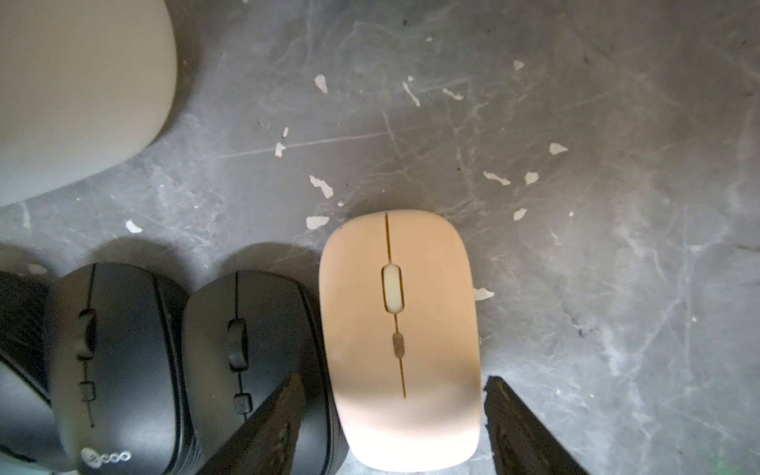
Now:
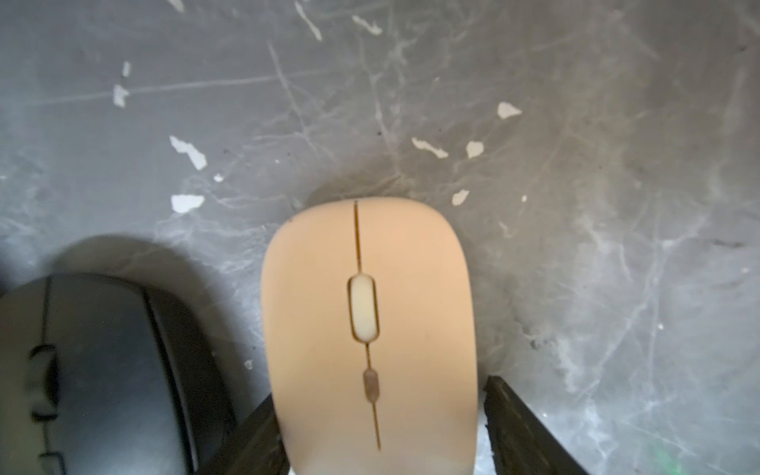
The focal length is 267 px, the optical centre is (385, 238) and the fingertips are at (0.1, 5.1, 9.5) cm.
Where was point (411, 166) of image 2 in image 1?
[482, 192]
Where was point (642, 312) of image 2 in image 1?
[676, 307]
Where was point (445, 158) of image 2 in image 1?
[508, 185]
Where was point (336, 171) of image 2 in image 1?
[425, 197]
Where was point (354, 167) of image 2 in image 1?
[438, 193]
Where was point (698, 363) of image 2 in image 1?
[732, 352]
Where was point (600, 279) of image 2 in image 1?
[637, 278]
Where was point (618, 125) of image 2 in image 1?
[647, 156]
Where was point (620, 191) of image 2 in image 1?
[651, 207]
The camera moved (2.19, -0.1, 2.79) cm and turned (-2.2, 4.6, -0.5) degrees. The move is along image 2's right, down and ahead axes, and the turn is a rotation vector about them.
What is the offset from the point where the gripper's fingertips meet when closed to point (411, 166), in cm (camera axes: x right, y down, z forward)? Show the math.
In image 1: (482, 192)
Lens distortion: small
Without the rotation = (482, 192) rotated by (2.2, -4.6, 0.5) degrees = (459, 183)
Shift in x = 459 - 411 = 48 px
Pixels from centre = 459 - 385 = 74 px
Depth = (focal length * move right - pixels from centre * move ahead) / shift = (267 * 2.19 - 74 * 2.79) / 48 = (584.73 - 206.46) / 48 = 378.27 / 48 = 7.9 cm
Right of the camera = (x - centre x) * depth / focal length = (411 - 385) * 7.9 / 267 = 0.8 cm
Down from the camera = (y - centre y) * depth / focal length = (166 - 238) * 7.9 / 267 = -2.1 cm
From the fingertips = (right, down, depth) - fingertips = (0.8, -2.1, 7.9) - (0.1, 5.1, 9.5) = (0.7, -7.2, -1.6) cm
Between the fingers? no
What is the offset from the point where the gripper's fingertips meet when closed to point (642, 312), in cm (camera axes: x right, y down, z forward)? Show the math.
In image 1: (676, 307)
Lens distortion: small, but non-square pixels can throw off triangulation
Depth: about 9.4 cm
Right of the camera: about 9.0 cm
Down from the camera: about 2.4 cm
From the fingertips = (right, down, depth) - fingertips = (9.0, 2.4, 9.4) - (0.1, 5.1, 9.5) = (8.9, -2.7, -0.1) cm
Between the fingers? no
